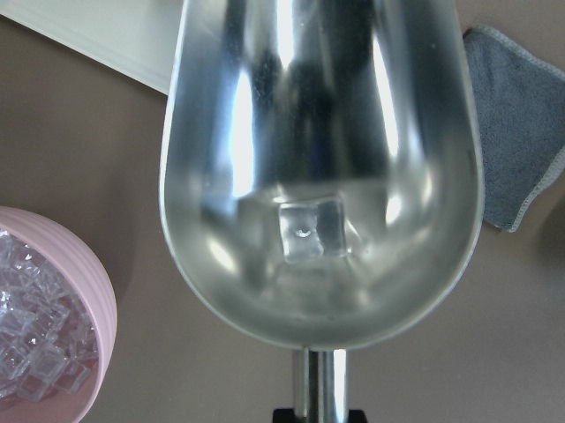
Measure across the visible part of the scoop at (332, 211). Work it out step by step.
Physical size ≈ 11.8 cm
Edge pixels: (161, 211), (482, 211)
Apparent size = 482 - 161 = 321 px
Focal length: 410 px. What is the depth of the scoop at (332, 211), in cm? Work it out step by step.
Depth = focal length * physical size / apparent size = 410 * 11.8 / 321 = 15.1 cm
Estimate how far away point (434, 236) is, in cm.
15.1
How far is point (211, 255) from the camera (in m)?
0.148
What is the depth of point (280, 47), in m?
0.160
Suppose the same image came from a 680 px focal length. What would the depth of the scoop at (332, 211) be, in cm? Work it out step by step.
Depth = focal length * physical size / apparent size = 680 * 11.8 / 321 = 25.0 cm
